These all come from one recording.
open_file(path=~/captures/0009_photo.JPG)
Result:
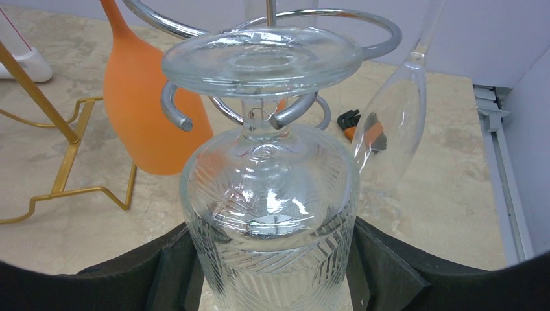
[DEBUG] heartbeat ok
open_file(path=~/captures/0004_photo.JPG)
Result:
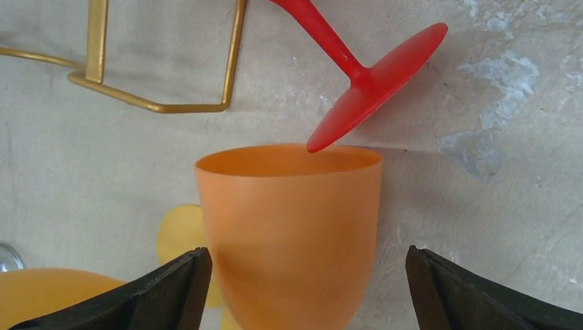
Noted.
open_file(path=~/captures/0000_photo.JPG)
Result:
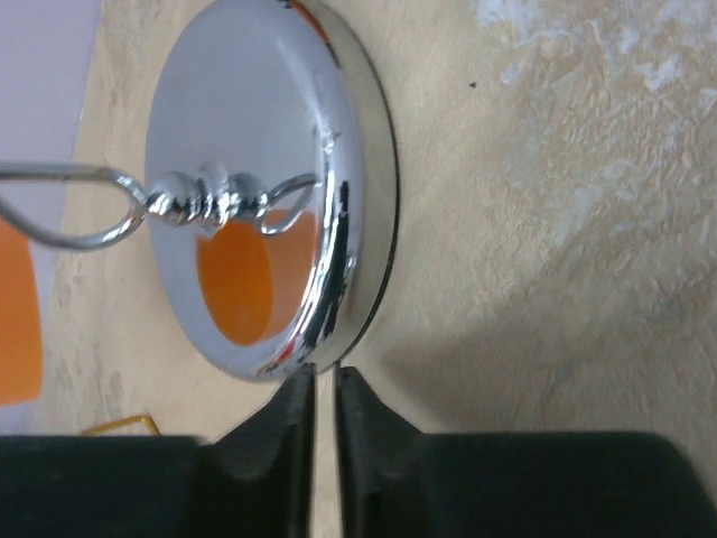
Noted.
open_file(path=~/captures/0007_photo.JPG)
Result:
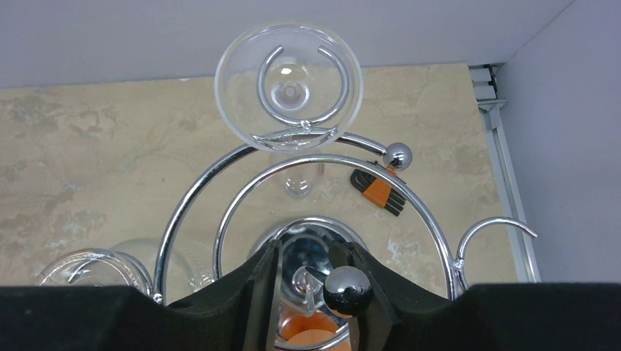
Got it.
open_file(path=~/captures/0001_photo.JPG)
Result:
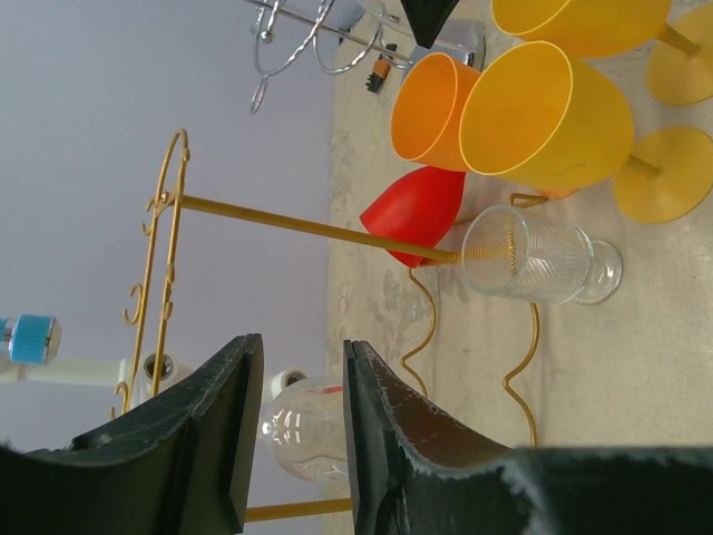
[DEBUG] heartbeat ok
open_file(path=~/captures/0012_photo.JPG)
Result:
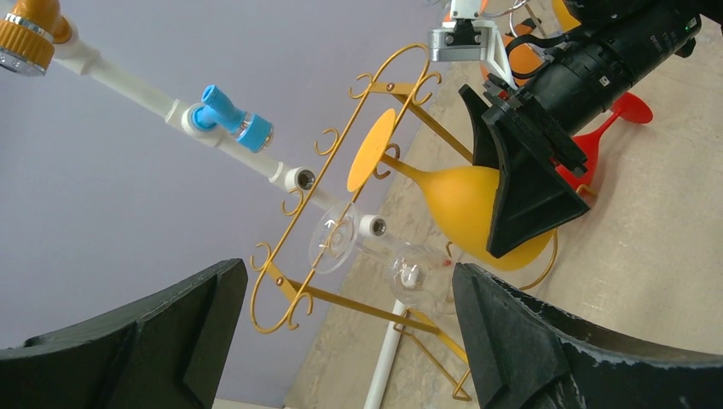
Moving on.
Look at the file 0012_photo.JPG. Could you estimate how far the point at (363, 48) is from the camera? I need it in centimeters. 77.6
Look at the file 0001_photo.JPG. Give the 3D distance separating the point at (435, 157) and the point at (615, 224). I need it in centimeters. 16.3
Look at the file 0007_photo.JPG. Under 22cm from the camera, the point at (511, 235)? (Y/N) N.
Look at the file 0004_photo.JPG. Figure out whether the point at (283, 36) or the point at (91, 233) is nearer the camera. point at (283, 36)
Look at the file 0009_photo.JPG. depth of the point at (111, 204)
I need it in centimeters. 32.5
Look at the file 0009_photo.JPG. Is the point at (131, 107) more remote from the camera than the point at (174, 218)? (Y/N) N.
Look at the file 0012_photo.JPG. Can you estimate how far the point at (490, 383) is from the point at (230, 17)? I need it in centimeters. 71.2
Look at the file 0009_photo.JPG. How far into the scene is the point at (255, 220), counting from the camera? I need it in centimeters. 8.9
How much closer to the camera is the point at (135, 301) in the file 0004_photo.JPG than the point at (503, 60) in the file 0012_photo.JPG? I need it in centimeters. 16.8
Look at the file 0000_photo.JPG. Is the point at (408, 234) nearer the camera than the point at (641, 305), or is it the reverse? point at (641, 305)
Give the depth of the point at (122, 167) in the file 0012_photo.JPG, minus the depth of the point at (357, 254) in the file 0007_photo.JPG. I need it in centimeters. 48.2
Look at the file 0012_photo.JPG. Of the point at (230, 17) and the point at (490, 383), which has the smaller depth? point at (490, 383)
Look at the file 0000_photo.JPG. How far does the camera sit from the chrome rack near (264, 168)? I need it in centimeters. 15.5
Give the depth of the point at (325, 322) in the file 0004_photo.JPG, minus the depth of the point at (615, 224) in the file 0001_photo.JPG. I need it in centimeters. -25.3
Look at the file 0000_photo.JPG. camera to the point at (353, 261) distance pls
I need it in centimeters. 14.2
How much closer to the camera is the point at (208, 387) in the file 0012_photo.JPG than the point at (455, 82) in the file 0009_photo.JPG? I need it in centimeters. 34.0
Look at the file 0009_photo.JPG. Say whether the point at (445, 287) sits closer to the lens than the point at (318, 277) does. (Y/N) Y.
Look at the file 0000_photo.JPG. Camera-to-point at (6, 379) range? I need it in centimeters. 18.1
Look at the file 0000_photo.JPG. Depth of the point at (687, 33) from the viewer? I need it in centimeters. 9.2
